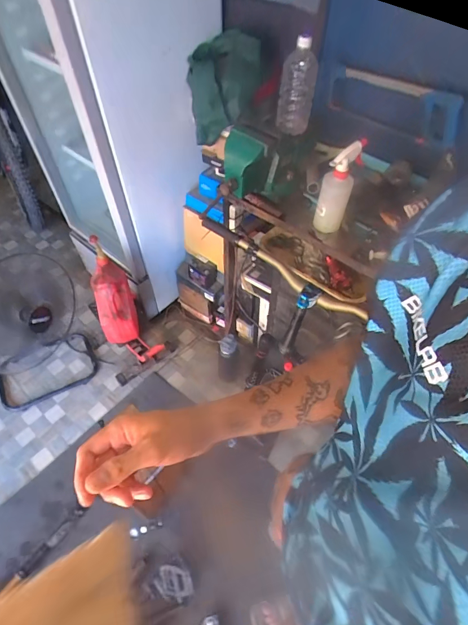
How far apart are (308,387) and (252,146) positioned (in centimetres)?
66.1

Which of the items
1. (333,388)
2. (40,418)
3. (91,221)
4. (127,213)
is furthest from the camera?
(91,221)

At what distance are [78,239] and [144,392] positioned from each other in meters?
0.843

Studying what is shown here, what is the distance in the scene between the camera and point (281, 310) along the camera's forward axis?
127.6 cm

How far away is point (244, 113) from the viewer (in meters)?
1.225

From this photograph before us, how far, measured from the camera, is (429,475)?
261 millimetres

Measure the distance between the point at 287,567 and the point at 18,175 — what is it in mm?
2013

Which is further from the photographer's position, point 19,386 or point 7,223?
point 7,223

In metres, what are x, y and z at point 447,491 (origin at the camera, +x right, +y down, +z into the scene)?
(0.140, 0.118, 0.242)

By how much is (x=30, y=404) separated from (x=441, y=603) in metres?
1.733

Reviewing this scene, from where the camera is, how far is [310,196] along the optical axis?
1012 mm

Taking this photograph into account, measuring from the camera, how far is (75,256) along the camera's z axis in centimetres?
225.3

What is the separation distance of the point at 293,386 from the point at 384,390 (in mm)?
128

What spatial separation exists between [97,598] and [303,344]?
3.728 feet

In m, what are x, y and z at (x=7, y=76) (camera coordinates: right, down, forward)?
(-0.800, -0.831, 1.294)

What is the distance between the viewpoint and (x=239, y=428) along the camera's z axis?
0.415m

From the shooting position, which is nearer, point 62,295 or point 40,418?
point 40,418

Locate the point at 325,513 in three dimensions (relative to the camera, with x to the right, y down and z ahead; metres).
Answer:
(0.096, 0.211, 0.384)

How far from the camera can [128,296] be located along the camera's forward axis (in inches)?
57.64

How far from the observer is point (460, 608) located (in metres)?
0.220

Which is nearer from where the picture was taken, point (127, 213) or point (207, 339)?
point (127, 213)

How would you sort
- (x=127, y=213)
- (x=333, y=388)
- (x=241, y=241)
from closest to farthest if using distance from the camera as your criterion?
(x=333, y=388) → (x=241, y=241) → (x=127, y=213)

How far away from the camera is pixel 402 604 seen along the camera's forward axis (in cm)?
27.5
